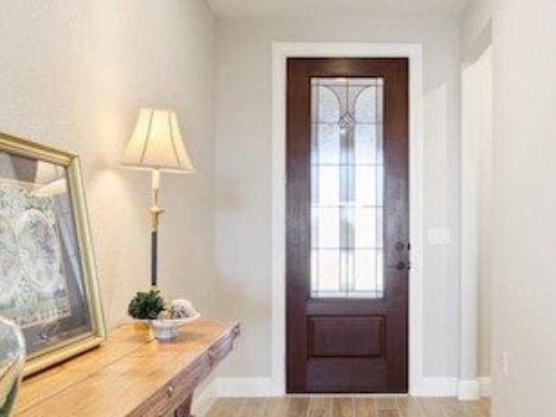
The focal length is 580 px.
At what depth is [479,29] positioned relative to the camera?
3.48 metres

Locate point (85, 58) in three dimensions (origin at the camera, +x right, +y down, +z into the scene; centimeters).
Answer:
(-67, -53, 220)

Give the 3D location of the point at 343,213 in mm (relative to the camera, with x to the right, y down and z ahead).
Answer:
(483, 43, 4152)

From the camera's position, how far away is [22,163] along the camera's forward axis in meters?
1.76

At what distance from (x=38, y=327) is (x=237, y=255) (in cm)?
254

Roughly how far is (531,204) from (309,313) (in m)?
2.07

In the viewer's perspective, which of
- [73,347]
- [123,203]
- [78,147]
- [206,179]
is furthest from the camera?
[206,179]

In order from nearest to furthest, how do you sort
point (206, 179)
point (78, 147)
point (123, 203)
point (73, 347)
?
point (73, 347)
point (78, 147)
point (123, 203)
point (206, 179)

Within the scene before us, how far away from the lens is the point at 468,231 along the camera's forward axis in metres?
3.94

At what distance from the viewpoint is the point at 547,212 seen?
2236mm

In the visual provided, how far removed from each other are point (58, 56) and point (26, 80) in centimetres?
22

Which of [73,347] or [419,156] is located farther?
[419,156]

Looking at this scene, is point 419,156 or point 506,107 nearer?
point 506,107

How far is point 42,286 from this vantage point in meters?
1.74

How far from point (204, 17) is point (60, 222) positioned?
2.46 meters

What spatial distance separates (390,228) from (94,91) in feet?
7.87

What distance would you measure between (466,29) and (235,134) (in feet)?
5.72

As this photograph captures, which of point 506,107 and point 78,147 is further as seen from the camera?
point 506,107

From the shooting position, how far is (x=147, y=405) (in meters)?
1.37

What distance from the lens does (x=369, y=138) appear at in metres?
4.15

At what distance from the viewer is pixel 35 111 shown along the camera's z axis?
1.87 metres

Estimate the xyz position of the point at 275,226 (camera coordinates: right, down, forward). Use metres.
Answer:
(-0.01, 0.13, 4.17)

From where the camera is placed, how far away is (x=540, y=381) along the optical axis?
2276 millimetres
